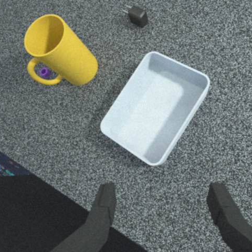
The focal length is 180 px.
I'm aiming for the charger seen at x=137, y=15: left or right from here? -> My answer: left.
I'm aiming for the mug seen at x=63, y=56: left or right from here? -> My answer: left.
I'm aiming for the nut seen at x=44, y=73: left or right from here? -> My answer: left.
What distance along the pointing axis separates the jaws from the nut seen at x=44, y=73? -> 33.0 cm in the pointing direction.
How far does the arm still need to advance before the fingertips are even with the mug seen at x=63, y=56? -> Roughly 23.7 cm ahead of the tips.
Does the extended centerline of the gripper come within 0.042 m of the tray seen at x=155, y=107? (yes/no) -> Yes.
